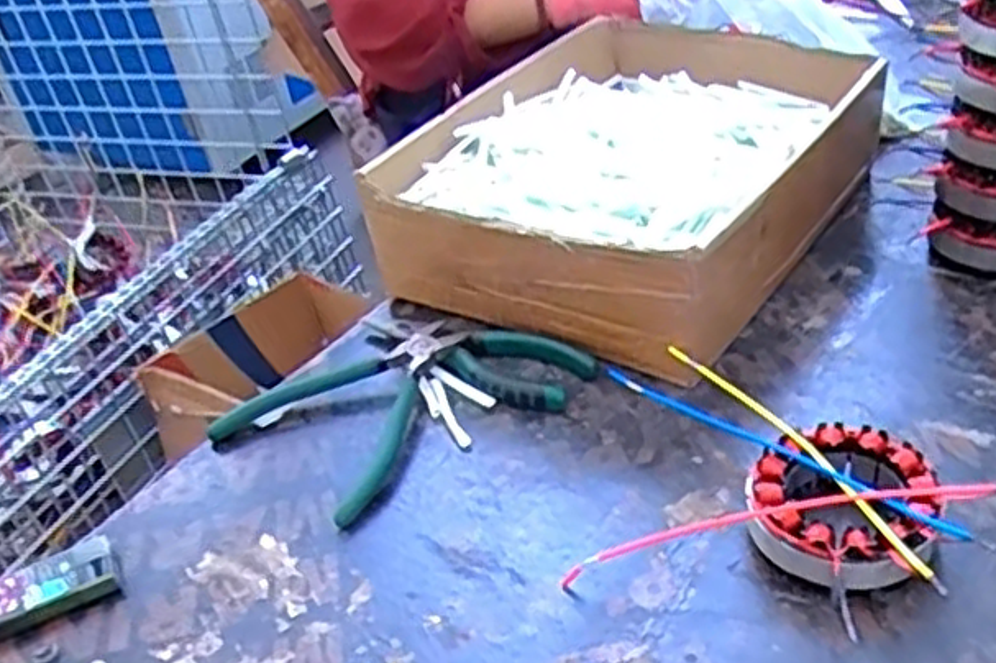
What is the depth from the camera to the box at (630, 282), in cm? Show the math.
Edges: (355, 179), (863, 179)
True size across the line of sight ≈ 35.8 cm
Apparent size = 863 - 355 = 508 px
Focal length ≈ 1000 px
Depth = focal length · true size / apparent size = 1000 · 35.8 / 508 = 70.5 cm
